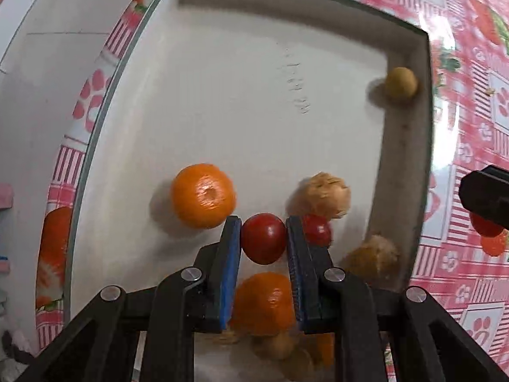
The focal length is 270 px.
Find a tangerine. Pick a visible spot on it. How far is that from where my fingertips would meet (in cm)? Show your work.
Where the fingertips would meet: at (263, 224), depth ≈ 13.1 cm
Tangerine: at (203, 195), depth ≈ 13.9 cm
Ahead = object depth − fingertip depth = 13.9 − 13.1 = 0.8 cm
Right of the fingertips ≈ -3.2 cm
Down from the fingertips ≈ -1.3 cm
Distance = √(ahead² + right² + down²) = √(0.8² + (-3.2)² + (-1.3)²) = 3.5 cm
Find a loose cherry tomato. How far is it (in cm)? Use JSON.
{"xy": [318, 230], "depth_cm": 15.2}
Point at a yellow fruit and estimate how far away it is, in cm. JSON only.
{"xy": [401, 83], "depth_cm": 16.9}
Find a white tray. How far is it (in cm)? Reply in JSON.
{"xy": [404, 162], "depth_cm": 17.9}
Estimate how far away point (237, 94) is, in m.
0.18
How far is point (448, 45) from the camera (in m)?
0.21
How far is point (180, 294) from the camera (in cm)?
6.8
